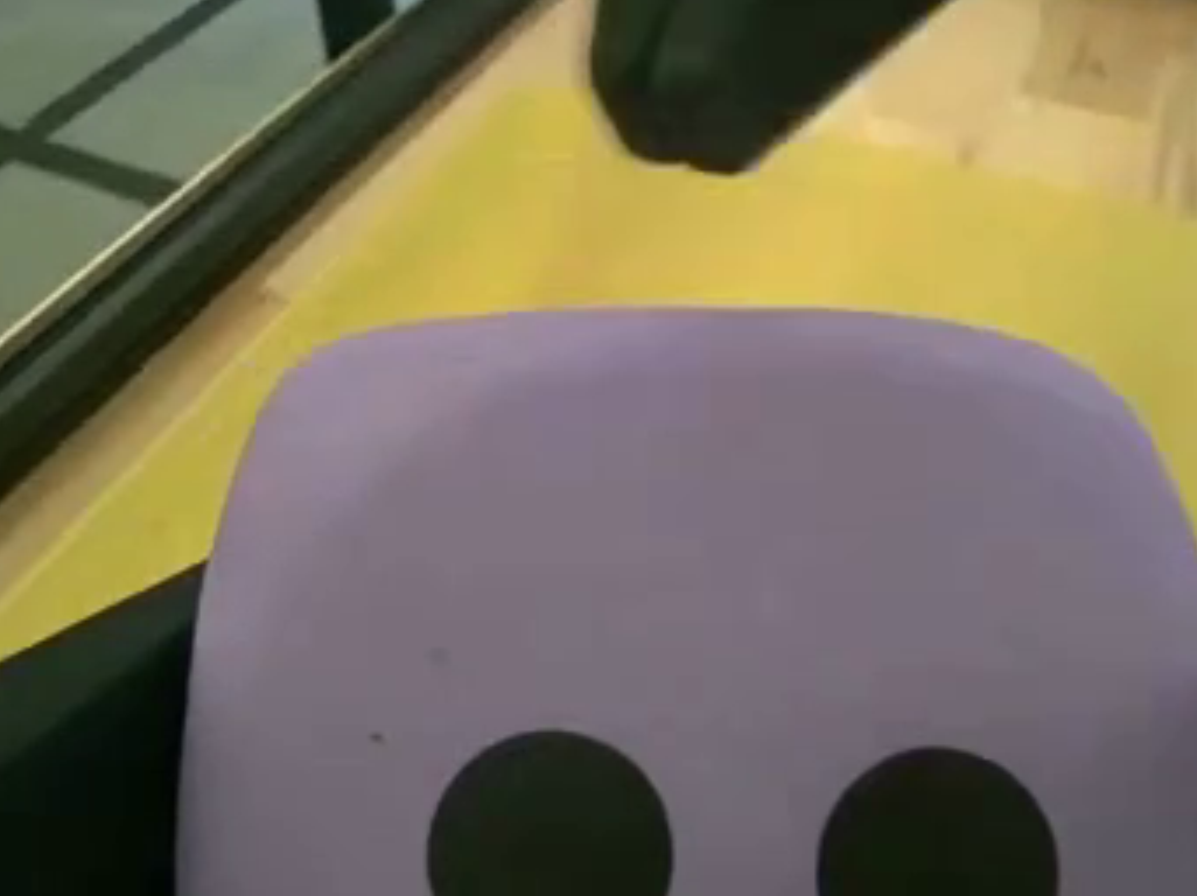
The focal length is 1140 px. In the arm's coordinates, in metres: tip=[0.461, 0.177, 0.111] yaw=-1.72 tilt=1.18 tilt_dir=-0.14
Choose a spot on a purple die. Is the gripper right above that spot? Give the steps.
Purple die: pixel (698, 593)
Going straight down, the gripper lands at: (703, 590)
Gap right in the image ≈ -0.002 m
Gap up in the image ≈ -0.021 m
Image right, in the arm's axes = (cos(yaw), sin(yaw)) = (cos(-1.72), sin(-1.72)) = (-0.149, -0.989)
Image up, in the arm's axes = (-sin(yaw), cos(yaw)) = (0.989, -0.149)
Move = gap right × image right + gap up × image up = -0.002 × (-0.149, -0.989) + (-0.021) × (0.989, -0.149) = (-0.020, 0.005) m
New position = tip + move = (0.461, 0.177) + (-0.020, 0.005) = (0.441, 0.182) m
Length of the move = √((-0.020)² + 0.005²) = 0.021 m
Lined up (within 0.02 m)? 0.021 ≥ 0.02, so no
